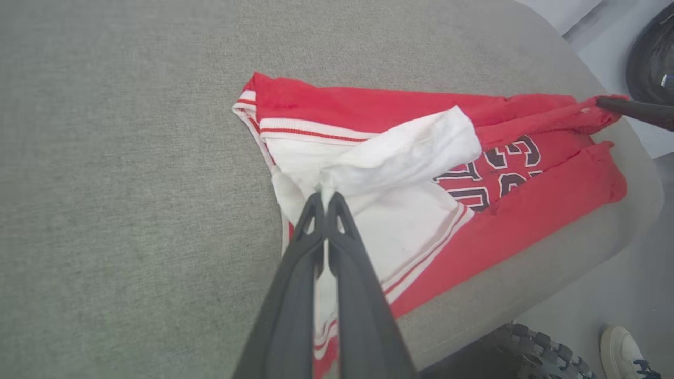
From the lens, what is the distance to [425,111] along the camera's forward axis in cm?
25.3

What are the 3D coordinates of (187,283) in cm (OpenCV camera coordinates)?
(-8.9, 6.2, 15.2)

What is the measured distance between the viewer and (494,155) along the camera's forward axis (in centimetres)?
26.5

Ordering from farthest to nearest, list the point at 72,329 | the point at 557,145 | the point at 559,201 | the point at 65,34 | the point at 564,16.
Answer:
the point at 564,16
the point at 557,145
the point at 559,201
the point at 65,34
the point at 72,329

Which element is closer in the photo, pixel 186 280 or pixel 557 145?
pixel 186 280

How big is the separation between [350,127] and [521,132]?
0.198 metres

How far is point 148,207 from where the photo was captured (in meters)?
0.158

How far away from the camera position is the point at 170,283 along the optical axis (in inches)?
5.87

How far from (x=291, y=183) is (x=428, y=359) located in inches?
6.38

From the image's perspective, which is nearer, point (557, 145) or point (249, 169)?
point (249, 169)

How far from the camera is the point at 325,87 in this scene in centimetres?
23.4

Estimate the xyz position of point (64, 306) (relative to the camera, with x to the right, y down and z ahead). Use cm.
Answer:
(-14.6, 6.8, 13.0)

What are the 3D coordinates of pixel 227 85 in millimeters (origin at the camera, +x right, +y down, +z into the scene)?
(-87, -77, 206)

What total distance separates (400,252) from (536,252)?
0.560ft

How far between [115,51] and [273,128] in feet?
0.450

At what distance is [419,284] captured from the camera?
185 millimetres

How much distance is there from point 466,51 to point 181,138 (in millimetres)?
345

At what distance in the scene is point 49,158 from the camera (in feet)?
0.495

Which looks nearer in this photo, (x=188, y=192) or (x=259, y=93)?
(x=188, y=192)

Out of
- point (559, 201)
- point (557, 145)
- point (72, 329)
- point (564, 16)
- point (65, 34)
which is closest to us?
point (72, 329)

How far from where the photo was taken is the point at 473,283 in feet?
0.711

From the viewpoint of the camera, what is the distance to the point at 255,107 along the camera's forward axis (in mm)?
201

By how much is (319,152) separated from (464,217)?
129 millimetres
